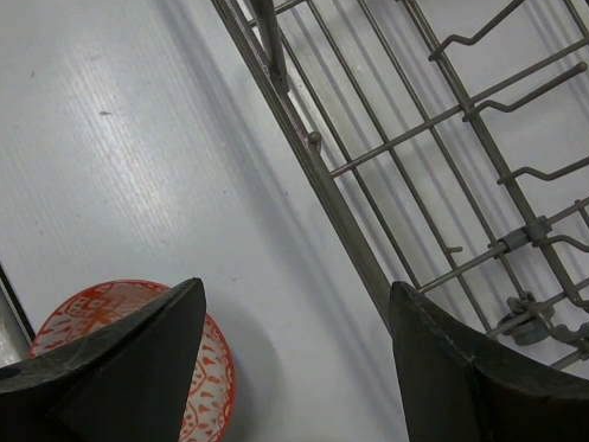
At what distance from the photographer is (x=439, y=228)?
31.4cm

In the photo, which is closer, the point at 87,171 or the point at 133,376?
the point at 133,376

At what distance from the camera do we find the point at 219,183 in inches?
12.65

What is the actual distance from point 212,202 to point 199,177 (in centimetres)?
1.9

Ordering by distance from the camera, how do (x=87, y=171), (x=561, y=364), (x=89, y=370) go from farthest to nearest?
(x=87, y=171) → (x=561, y=364) → (x=89, y=370)

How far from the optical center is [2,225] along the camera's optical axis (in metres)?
0.32

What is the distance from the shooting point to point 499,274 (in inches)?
12.13

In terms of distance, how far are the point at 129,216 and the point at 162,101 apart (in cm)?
8.3

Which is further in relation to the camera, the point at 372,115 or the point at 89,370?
the point at 372,115

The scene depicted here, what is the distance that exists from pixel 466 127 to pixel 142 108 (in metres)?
0.22

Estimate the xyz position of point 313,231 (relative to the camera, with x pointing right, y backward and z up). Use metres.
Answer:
(0.013, -0.317, -0.007)

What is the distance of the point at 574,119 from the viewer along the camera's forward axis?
0.32m

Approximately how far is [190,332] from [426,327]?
0.224 ft

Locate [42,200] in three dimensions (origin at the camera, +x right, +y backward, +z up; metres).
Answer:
(-0.173, -0.324, 0.014)

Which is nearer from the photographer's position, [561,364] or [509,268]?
[561,364]

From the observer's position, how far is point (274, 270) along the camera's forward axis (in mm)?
315

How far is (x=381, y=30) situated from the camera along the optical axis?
0.32 metres

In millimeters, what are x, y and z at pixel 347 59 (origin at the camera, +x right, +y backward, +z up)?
(37, -323, 111)

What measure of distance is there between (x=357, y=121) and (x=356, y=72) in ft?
0.11

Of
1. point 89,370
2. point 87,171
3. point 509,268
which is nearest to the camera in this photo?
point 89,370

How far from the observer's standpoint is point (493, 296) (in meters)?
0.31

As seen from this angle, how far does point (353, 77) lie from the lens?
0.32 metres

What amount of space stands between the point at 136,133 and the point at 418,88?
0.644ft
